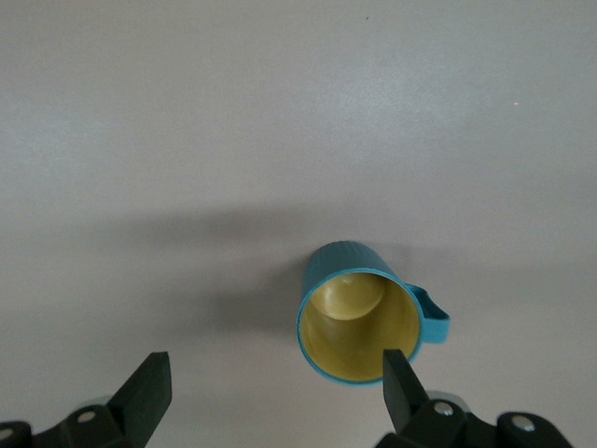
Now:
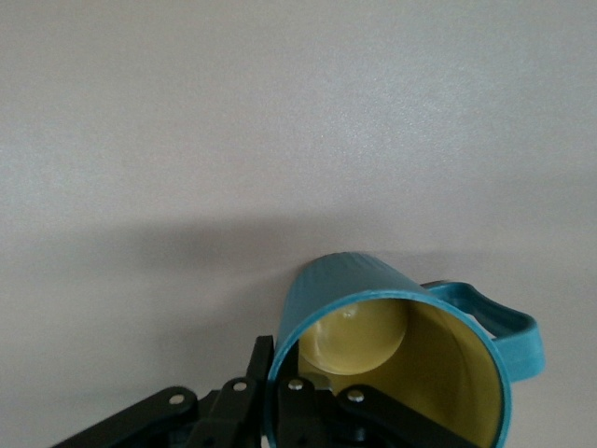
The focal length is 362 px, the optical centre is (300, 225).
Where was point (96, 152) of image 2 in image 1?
[182, 155]
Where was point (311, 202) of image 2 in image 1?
[324, 192]
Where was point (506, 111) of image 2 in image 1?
[456, 137]
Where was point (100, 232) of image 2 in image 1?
[182, 209]
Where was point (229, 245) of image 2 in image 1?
[269, 220]
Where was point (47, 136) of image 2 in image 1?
[149, 143]
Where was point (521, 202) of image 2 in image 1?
[464, 197]
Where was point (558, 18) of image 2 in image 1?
[491, 77]
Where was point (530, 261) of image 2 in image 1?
[468, 236]
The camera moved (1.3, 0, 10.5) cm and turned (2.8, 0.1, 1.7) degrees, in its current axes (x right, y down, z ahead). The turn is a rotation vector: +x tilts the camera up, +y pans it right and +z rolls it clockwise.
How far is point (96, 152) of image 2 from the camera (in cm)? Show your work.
Match in image 1: (182, 155)
Lens distortion: small
With the camera's turn undone = (182, 155) rotated by (-2.8, -0.1, -1.7) degrees = (180, 177)
Shift in x = 180 - 96 = 84 px
Pixels from centre = 180 - 300 = -120 px
Depth = (focal length * move right - pixels from centre * move ahead) / shift = (362 * 1.3 - (-120) * 10.5) / 84 = (470.6 - (-1260)) / 84 = 1730.6 / 84 = 20.6 cm
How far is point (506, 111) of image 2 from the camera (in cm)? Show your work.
Match in image 1: (456, 137)
Lens distortion: small
With the camera's turn undone = (456, 137) rotated by (-2.8, -0.1, -1.7) degrees = (451, 151)
Shift in x = 451 - 506 = -55 px
Pixels from centre = 451 - 300 = 151 px
Depth = (focal length * move right - pixels from centre * move ahead) / shift = (362 * 1.3 - 151 * 10.5) / (-55) = (470.6 - 1585.5) / (-55) = -1114.9 / (-55) = 20.3 cm
